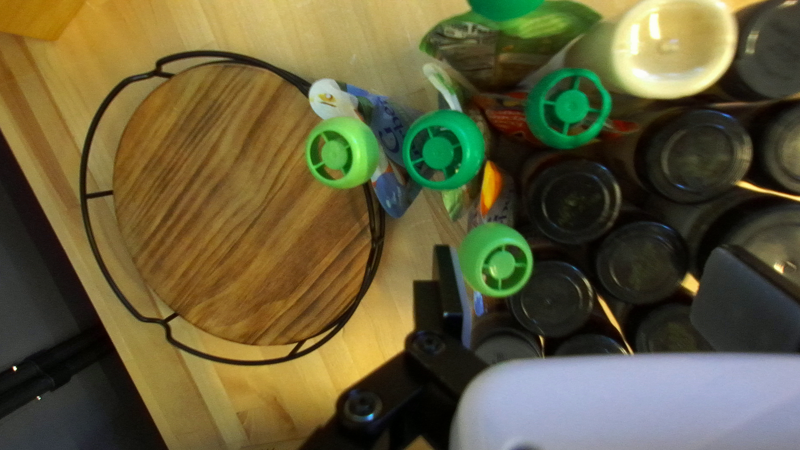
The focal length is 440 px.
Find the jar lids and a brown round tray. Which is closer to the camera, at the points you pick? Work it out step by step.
Jar lids: pixel (576, 199), depth ≈ 21.6 cm
Brown round tray: pixel (242, 208), depth ≈ 34.5 cm
Comparison: 21.6 < 34.5
Closer to the camera: jar lids
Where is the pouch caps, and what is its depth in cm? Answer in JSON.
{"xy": [335, 153], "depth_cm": 19.0}
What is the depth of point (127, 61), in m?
0.36
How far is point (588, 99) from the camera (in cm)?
17.1
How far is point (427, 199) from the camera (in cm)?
33.8
